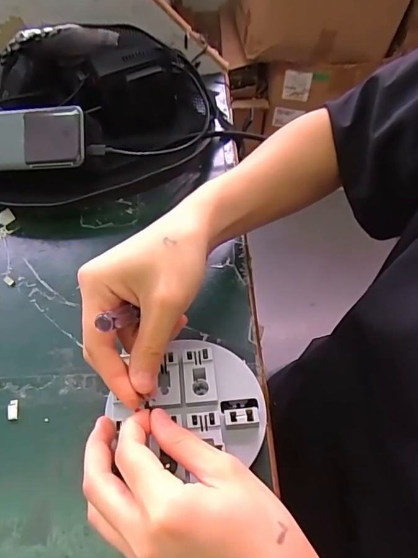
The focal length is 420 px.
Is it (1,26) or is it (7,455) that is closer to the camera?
(7,455)

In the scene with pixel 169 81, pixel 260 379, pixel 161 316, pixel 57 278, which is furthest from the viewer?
pixel 169 81

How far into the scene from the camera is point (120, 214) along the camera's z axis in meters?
0.394

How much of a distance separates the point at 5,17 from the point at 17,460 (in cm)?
47.2

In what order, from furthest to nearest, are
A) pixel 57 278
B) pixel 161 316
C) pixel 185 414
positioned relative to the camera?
pixel 57 278, pixel 185 414, pixel 161 316

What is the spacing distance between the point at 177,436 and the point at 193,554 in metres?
0.063

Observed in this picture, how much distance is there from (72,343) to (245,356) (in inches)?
5.26

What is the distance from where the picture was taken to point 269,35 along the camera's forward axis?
122.8cm

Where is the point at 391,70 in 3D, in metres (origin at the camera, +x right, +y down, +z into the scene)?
(0.130, -0.150, 0.322)

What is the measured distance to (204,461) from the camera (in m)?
0.214

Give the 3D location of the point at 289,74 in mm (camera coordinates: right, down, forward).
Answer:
(244, -636, 1364)

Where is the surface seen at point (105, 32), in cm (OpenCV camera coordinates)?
(-10.5, -24.5, 41.9)

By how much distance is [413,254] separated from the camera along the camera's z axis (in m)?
0.272

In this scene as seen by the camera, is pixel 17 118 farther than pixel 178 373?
Yes

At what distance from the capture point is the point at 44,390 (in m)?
0.291

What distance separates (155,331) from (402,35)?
1.472 meters

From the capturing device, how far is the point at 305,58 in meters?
1.318

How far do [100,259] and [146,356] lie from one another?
64 millimetres

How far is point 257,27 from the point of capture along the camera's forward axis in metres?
1.209

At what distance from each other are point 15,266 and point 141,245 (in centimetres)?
17.1

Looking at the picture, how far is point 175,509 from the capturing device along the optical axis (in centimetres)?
17.9

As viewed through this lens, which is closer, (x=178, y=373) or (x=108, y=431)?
(x=108, y=431)

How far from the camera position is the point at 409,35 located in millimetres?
1348
